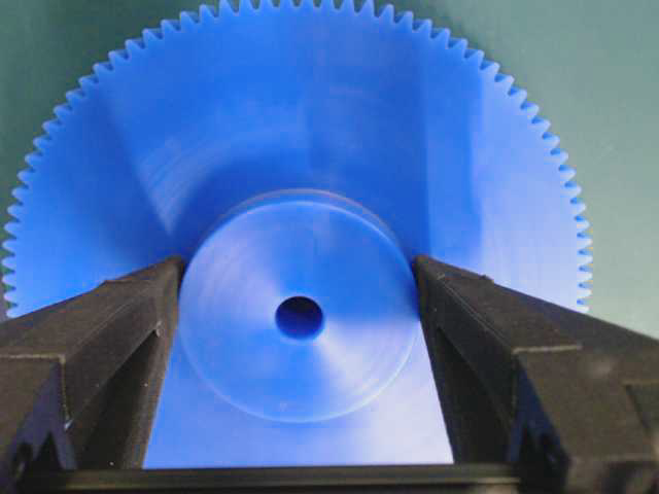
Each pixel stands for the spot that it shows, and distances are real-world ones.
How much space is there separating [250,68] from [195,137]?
22 millimetres

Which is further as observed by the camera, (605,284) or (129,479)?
(605,284)

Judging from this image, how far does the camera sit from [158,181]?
0.165 m

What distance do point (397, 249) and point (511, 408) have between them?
0.066m

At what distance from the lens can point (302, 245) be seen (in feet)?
0.527

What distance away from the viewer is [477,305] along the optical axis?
0.123 metres

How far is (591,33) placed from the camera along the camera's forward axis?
0.547 ft

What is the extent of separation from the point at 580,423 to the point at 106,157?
124 millimetres

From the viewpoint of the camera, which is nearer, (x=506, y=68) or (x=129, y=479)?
(x=129, y=479)

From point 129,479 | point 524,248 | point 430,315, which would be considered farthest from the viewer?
point 524,248

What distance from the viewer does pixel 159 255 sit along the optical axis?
0.171 meters

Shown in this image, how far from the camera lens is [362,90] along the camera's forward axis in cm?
15.9

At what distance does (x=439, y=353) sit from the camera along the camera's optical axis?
14.7cm

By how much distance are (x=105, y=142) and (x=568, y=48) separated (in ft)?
0.392

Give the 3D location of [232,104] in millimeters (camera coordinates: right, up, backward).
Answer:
(-21, 34, -159)

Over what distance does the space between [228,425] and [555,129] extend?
0.121 m

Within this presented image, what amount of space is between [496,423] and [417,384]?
51 millimetres

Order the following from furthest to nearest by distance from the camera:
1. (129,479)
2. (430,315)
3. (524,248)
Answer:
(524,248)
(430,315)
(129,479)

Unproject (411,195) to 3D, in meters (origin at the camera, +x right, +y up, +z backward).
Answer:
(0.024, 0.012, -0.168)

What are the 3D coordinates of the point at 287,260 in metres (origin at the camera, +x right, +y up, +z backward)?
(-0.007, -0.004, -0.162)

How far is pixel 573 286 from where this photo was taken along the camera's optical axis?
0.582 ft

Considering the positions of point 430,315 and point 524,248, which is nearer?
point 430,315

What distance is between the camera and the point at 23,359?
0.097 m
